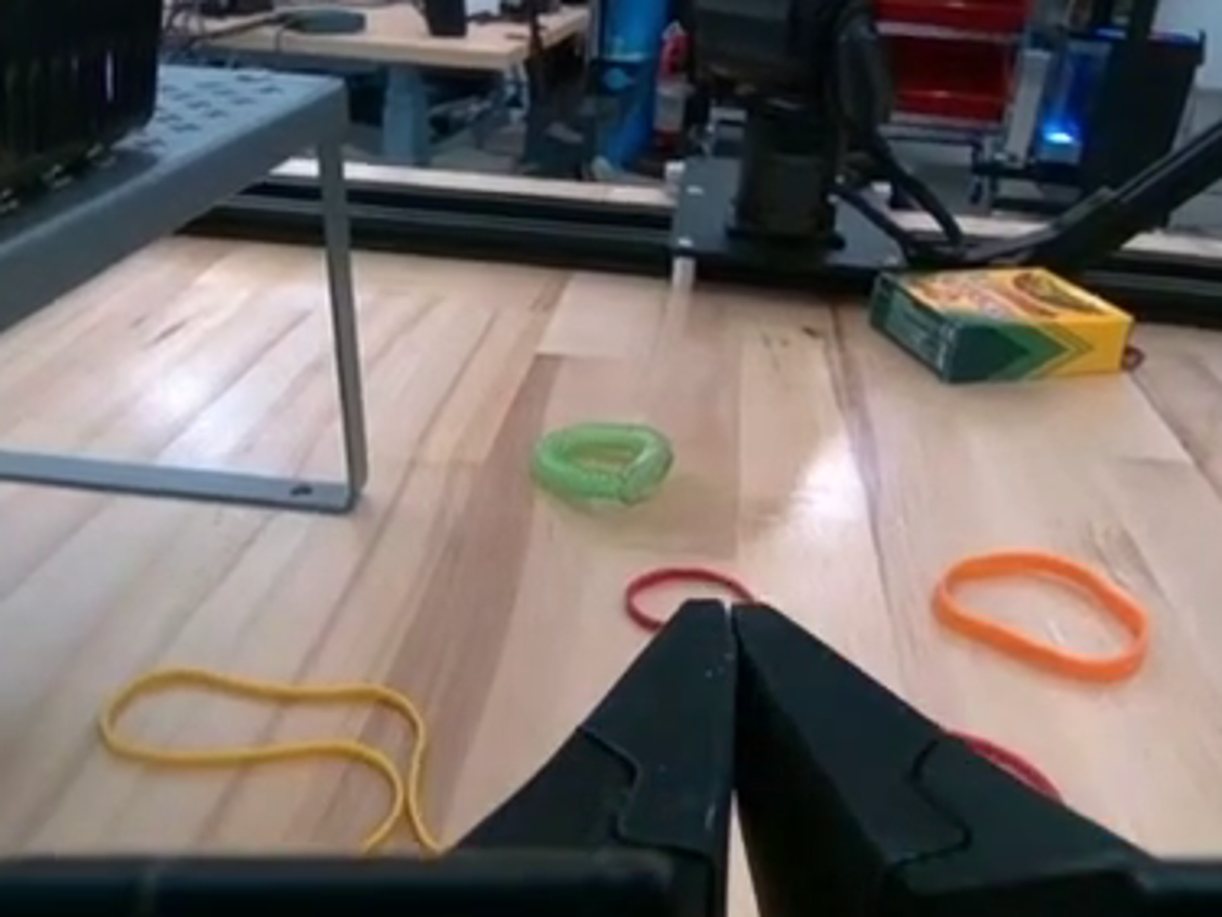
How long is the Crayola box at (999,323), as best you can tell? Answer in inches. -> 4.4 in.
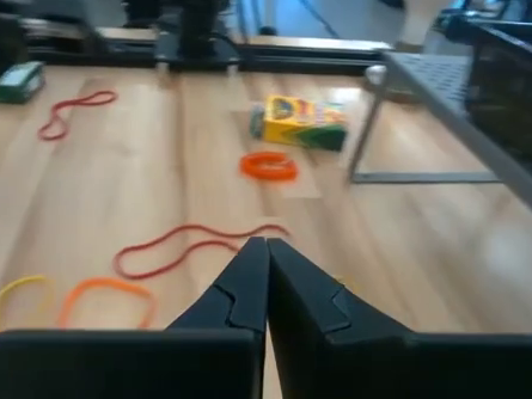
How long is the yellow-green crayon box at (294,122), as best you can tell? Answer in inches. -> 4.4 in.
